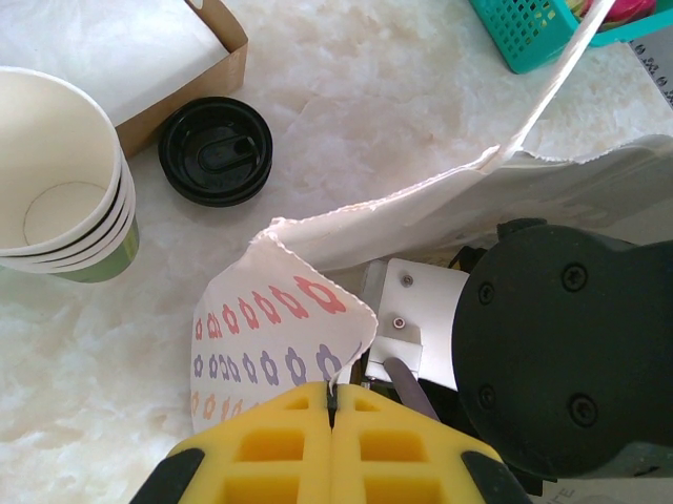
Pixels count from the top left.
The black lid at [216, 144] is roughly 8.8 centimeters across.
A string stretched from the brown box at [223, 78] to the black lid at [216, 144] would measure 5.6 centimeters.
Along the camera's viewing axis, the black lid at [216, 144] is 34.7 centimeters out.
